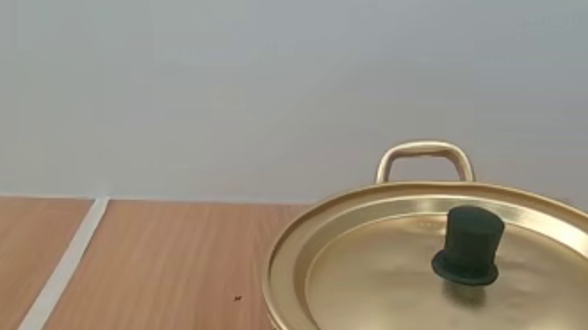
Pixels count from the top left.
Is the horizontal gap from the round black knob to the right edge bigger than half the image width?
no
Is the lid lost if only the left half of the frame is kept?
yes
